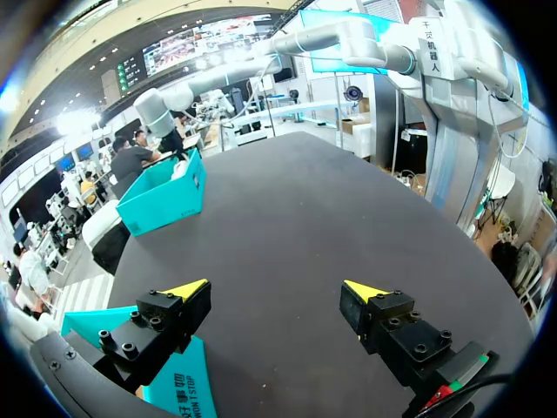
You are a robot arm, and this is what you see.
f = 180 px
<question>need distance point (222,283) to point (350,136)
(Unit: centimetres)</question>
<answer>223.2</answer>
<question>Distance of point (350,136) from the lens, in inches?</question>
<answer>78.9</answer>
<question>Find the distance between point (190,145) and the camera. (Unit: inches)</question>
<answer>73.5</answer>
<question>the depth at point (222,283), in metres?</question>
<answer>0.344</answer>
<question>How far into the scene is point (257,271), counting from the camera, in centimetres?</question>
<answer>35.7</answer>
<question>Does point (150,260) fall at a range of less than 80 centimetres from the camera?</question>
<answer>yes</answer>
